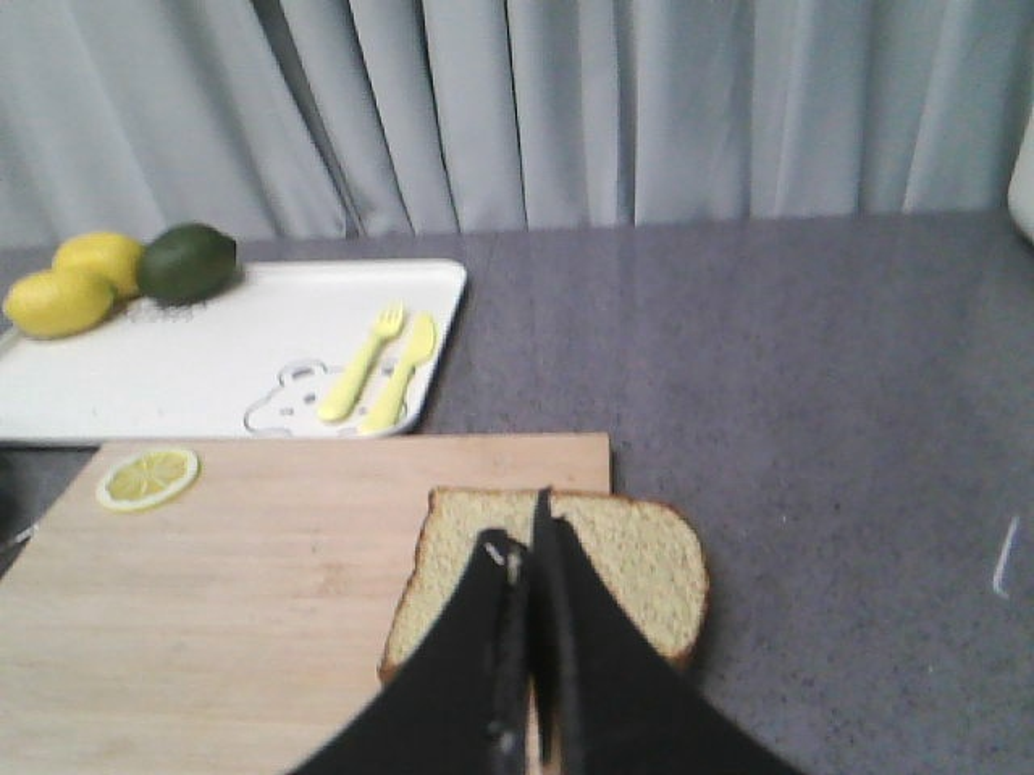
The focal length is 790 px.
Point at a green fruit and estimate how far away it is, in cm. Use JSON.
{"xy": [188, 265], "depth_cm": 68.3}
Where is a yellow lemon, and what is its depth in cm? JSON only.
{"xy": [109, 254], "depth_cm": 69.8}
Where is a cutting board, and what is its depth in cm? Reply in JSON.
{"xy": [199, 633], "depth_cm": 38.7}
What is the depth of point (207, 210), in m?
0.835
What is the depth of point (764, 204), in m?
0.771
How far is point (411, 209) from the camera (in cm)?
81.3
